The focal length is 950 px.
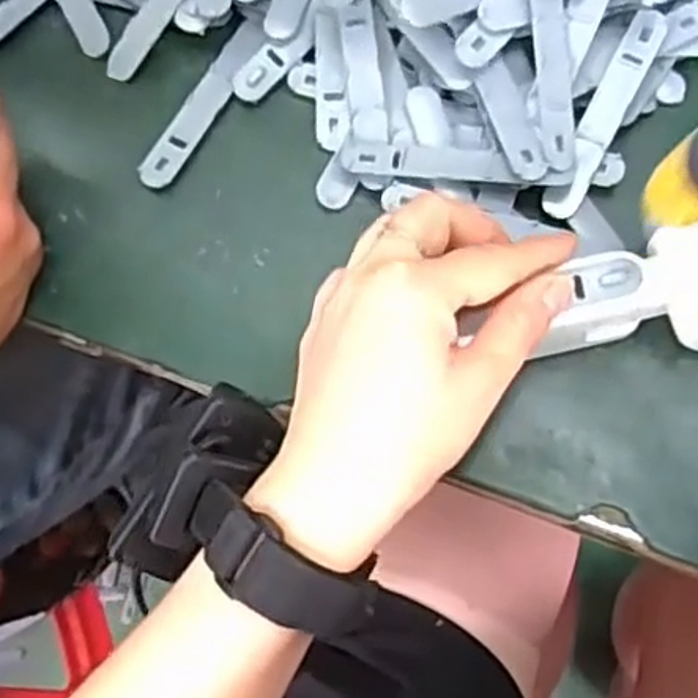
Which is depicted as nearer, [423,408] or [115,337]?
[423,408]

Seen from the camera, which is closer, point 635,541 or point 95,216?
point 635,541

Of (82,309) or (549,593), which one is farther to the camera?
(549,593)

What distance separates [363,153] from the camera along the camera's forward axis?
39.6 cm

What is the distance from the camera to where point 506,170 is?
0.38 meters

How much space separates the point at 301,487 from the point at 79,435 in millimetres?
346

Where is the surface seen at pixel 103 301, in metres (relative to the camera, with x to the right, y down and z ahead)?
(-0.102, -0.020, 0.408)

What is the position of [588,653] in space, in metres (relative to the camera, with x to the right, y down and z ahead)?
(0.267, 0.339, 1.028)

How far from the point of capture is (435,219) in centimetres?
33.1

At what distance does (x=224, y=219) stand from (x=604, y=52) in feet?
0.58

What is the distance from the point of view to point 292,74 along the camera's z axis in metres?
0.42

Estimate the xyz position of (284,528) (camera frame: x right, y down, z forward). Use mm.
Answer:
(-19, 55, 291)

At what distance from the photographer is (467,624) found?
50.9 centimetres

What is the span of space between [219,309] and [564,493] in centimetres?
16.0

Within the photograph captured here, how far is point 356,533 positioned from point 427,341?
2.50 inches

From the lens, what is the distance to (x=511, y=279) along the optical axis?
32.3 centimetres

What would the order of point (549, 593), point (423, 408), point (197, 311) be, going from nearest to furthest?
1. point (423, 408)
2. point (197, 311)
3. point (549, 593)

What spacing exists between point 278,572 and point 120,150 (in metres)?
0.23

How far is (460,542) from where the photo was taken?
51.3cm

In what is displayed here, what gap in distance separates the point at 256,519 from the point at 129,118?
220mm

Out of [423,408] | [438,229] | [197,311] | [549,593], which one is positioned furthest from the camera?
[549,593]

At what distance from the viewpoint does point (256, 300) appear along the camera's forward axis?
0.40 metres

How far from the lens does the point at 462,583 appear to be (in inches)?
20.17
